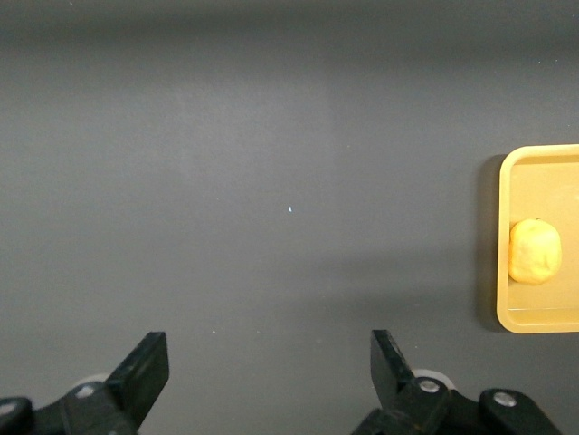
Any tray in view? Write 1 for yes and 0 for no.
1
